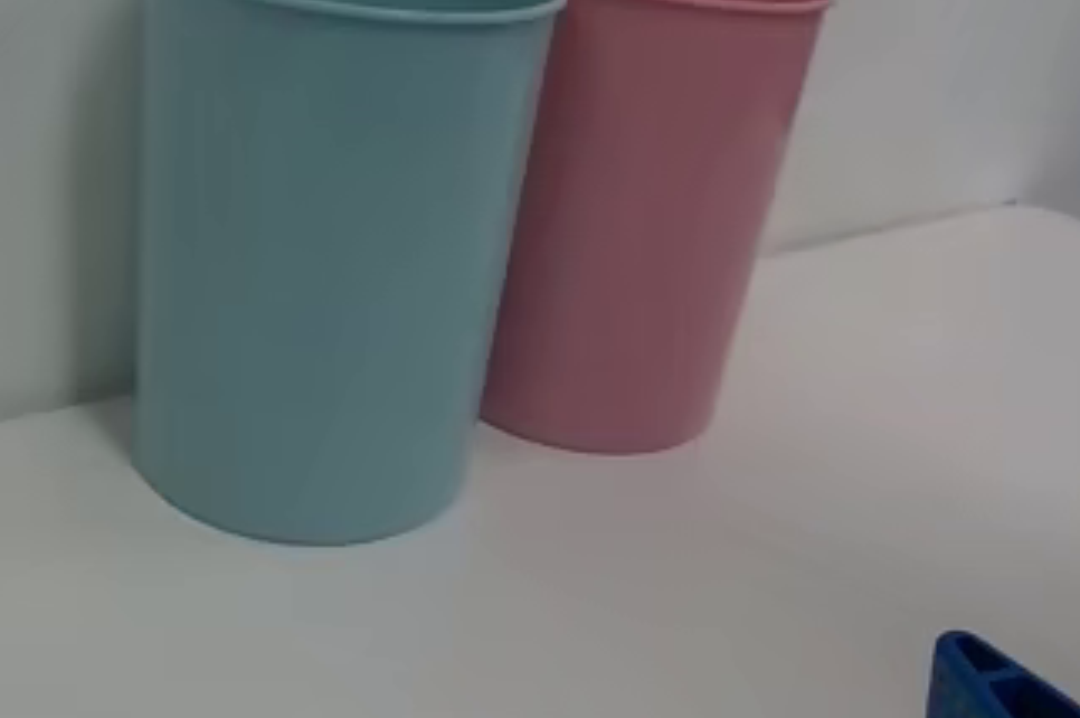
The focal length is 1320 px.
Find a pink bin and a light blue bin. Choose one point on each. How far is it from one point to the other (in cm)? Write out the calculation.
Pink bin: at (669, 109), depth ≈ 56.1 cm
Light blue bin: at (327, 176), depth ≈ 46.9 cm
Difference across the image ≈ 14.2 cm
Depth difference = 56.1 - 46.9 = 9.2 cm
Distance = √(difference across the image² + depth difference²) = √(14.2² + 9.2²) = 16.9 cm
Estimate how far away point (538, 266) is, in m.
0.600
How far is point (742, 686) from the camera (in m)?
0.493
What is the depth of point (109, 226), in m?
0.592
